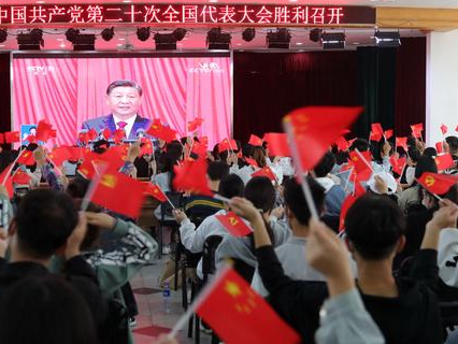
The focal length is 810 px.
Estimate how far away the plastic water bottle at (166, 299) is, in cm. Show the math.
Opposite edges: (166, 282), (167, 313)
Actual size ≈ 23.4 cm
Apparent size = √((167 − 166)² + (313 − 282)²) = 31 px
Distance from the camera = focal length × actual size / apparent size = 810 × 23.4 / 31 = 611.4 cm
